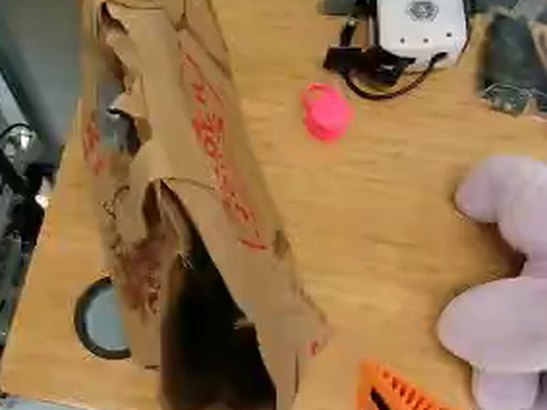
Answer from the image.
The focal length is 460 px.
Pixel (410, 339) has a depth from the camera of 52.9 centimetres.
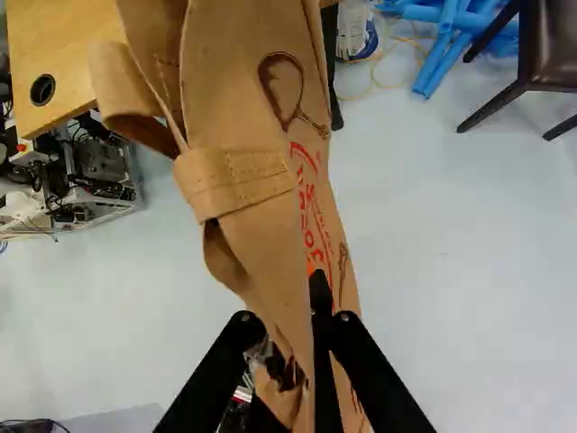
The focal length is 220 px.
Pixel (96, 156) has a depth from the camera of 102.8 centimetres.
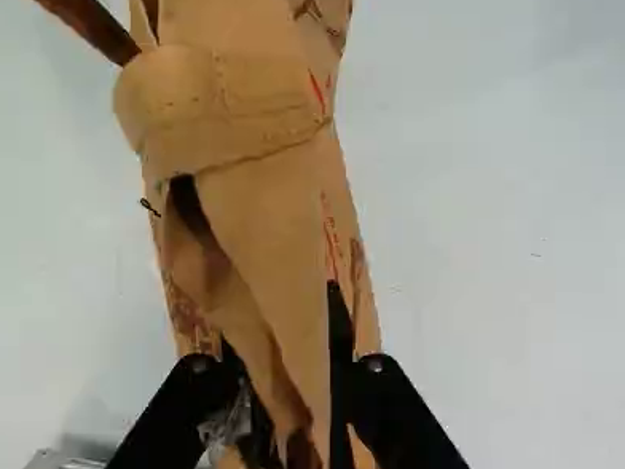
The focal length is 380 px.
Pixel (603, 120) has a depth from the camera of 79.0 centimetres.
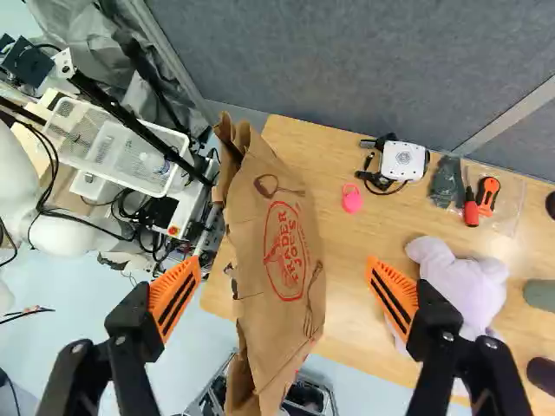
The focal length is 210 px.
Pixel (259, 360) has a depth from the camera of 24.4 centimetres.
